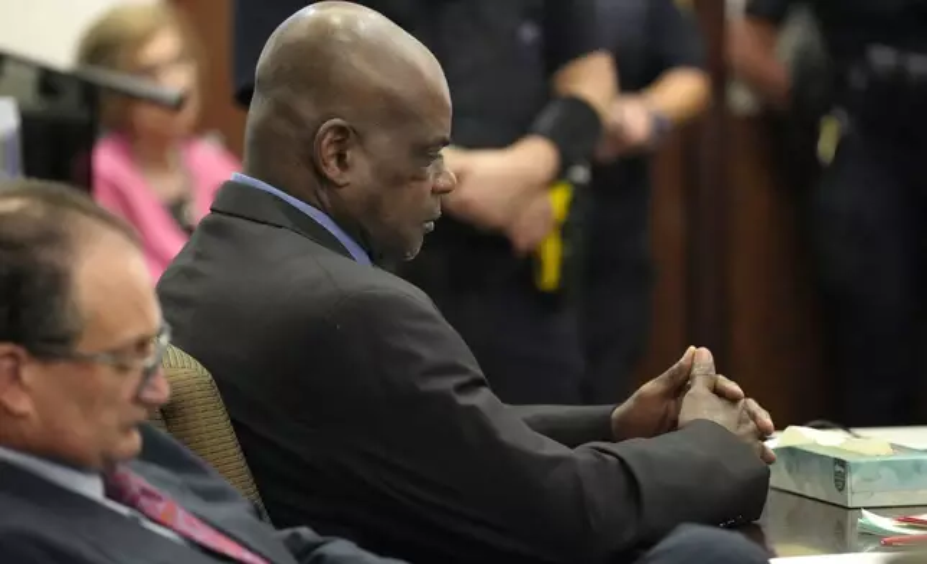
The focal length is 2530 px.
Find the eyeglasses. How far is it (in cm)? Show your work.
Pixel: (118, 357)
Endpoints: (35, 356), (163, 356)
Apparent size = 163 - 35 = 128 px
Physical size: about 13.0 cm
Depth = focal length * physical size / apparent size = 2530 * 13.0 / 128 = 257.0 cm
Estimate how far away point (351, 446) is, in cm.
283.0
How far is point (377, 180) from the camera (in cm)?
306.3
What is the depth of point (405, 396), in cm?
280.3
